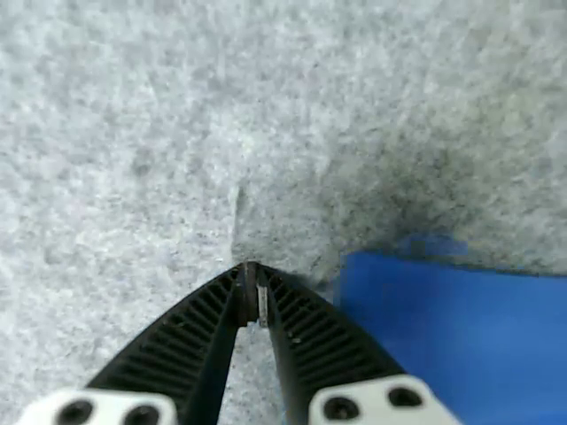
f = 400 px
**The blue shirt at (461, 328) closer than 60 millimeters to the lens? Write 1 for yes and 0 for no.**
0

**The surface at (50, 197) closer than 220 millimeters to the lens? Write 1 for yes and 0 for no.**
1

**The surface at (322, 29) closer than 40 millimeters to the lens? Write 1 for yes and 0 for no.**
0

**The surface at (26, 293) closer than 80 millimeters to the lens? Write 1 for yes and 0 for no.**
0

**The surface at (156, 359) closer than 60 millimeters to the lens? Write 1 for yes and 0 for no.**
0

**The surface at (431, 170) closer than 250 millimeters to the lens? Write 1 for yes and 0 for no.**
1

